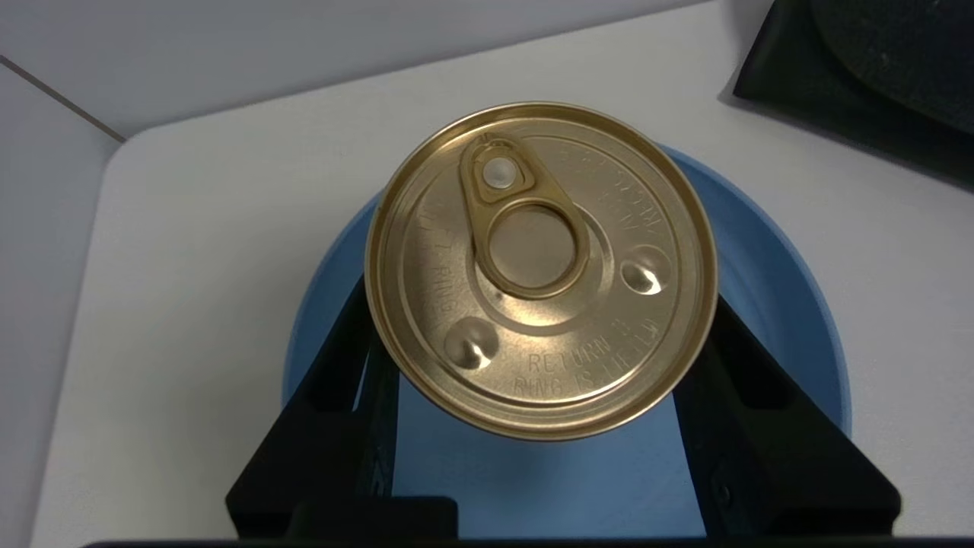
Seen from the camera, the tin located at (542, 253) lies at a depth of 9.5 centimetres.
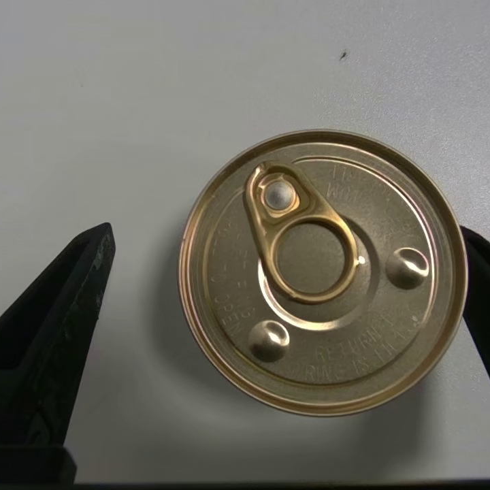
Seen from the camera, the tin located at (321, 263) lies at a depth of 10.5 centimetres.
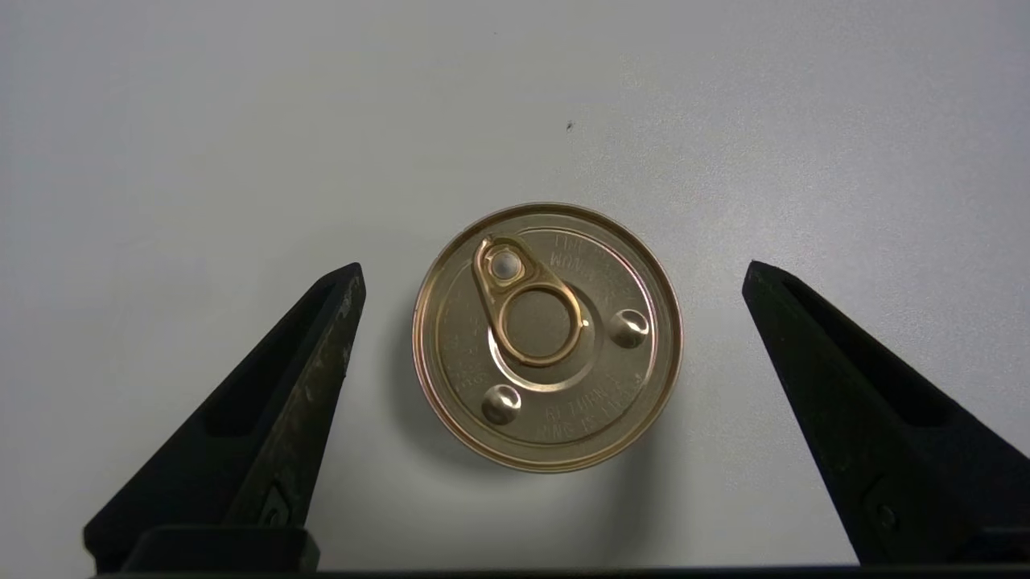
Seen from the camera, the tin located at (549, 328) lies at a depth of 13.0 centimetres.
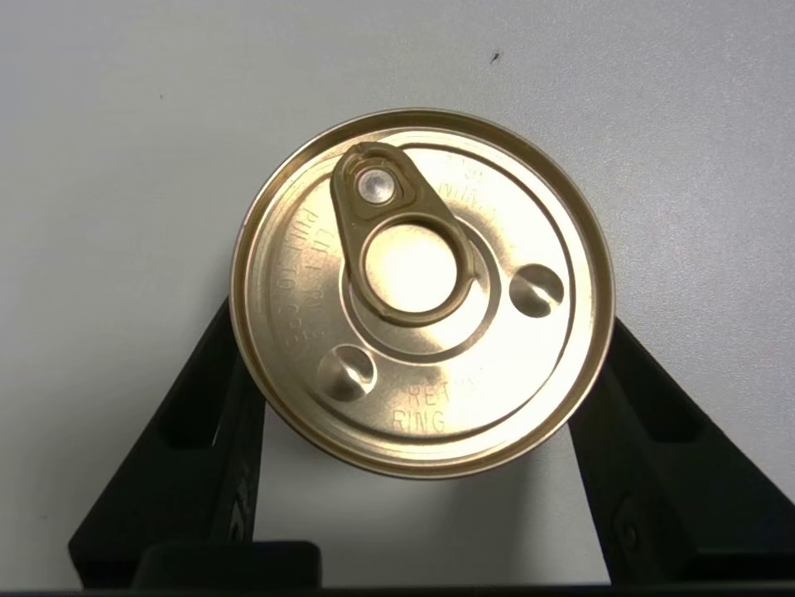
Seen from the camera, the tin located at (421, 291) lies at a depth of 9.2 centimetres.
